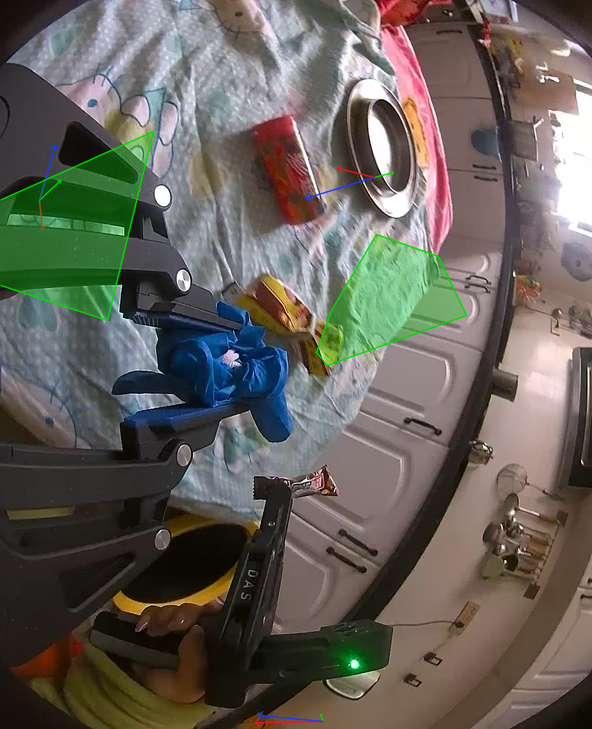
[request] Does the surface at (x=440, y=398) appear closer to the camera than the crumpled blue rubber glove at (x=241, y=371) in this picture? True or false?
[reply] False
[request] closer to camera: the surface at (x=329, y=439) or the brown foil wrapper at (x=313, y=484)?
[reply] The brown foil wrapper at (x=313, y=484)
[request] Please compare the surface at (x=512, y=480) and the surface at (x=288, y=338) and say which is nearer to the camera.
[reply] The surface at (x=288, y=338)
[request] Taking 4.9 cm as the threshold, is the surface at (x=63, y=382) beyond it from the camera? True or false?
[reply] True
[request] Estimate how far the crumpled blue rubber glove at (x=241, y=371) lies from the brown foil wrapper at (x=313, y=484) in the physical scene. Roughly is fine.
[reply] 16 cm
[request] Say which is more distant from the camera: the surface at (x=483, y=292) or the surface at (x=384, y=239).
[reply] The surface at (x=483, y=292)
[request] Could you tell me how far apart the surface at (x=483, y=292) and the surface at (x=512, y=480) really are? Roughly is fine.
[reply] 88 cm
